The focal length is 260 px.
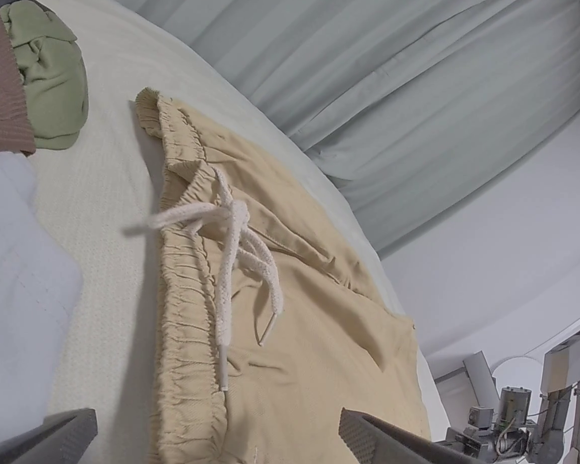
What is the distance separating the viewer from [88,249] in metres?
0.094

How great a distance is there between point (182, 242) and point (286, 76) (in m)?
1.210

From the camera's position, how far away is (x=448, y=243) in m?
1.968

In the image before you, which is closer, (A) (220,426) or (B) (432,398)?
(A) (220,426)

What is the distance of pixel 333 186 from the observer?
1.557 metres

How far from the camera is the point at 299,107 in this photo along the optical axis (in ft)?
4.158

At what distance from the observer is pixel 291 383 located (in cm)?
14.8

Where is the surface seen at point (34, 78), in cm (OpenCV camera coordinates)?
(-12.0, -9.0, 8.6)

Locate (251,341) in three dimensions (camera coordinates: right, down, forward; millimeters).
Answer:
(-19, 60, 135)

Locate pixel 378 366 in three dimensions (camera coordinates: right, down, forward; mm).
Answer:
(121, 162, 307)

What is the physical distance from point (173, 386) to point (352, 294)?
0.235m

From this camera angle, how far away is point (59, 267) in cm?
6.5

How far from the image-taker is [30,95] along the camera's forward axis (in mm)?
84

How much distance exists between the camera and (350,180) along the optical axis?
5.349 feet

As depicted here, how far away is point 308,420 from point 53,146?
22.8 centimetres

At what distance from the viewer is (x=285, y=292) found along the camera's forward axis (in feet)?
0.633

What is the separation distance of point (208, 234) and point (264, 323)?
0.064 metres

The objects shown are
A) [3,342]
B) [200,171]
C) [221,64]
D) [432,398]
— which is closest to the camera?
[3,342]

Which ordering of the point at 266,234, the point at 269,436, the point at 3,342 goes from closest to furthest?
the point at 3,342 → the point at 269,436 → the point at 266,234

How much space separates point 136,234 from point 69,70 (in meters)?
0.117

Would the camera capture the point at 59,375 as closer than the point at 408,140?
Yes

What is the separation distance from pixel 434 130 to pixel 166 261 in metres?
1.754

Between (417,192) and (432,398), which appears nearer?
(432,398)
